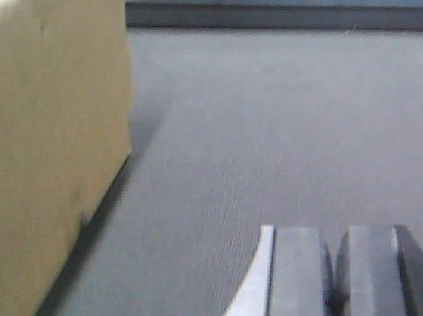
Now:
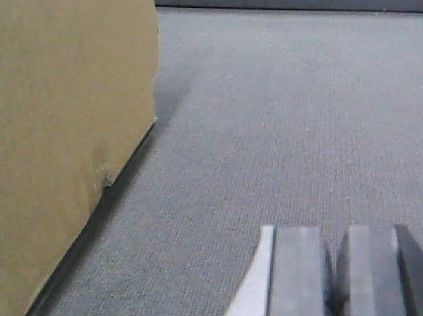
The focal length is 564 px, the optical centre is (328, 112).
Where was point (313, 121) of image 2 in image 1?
[287, 149]
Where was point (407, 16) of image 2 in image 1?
[377, 33]
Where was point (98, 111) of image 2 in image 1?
[74, 155]
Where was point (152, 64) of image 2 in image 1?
[126, 98]
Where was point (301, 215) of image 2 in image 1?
hidden
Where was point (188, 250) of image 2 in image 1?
[165, 290]
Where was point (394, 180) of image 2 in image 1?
[365, 210]
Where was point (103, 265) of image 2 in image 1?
[83, 309]
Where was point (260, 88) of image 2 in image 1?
[233, 114]
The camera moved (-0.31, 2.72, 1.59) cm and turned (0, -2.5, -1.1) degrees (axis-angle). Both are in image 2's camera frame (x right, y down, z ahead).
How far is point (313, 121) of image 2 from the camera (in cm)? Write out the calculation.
Same point in image 1: (287, 149)
Lens distortion: small
With the camera's turn undone = (287, 149) rotated by (0, 2.5, 1.1) degrees = (311, 148)
Shift in y = 148 − 121 = 27 px
Pixels from centre = 148 − 112 = 36 px
Depth = (focal length × move down − pixels from centre × move ahead) / shift = (564 × 2.72 − 36 × 1.59) / 27 = (1534.08 − 57.24) / 27 = 1476.84 / 27 = 54.7 cm
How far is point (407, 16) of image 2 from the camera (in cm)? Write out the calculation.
Same point in image 1: (377, 33)
Lens distortion: small
With the camera's turn undone = (377, 33) rotated by (0, 2.5, 1.1) degrees = (403, 34)
Shift in y = 34 − 16 = 18 px
Pixels from centre = 34 − 112 = -78 px
Depth = (focal length × move down − pixels from centre × move ahead) / shift = (564 × 2.72 − (-78) × 1.59) / 18 = (1534.08 − (-124.02)) / 18 = 1658.1 / 18 = 92.1 cm
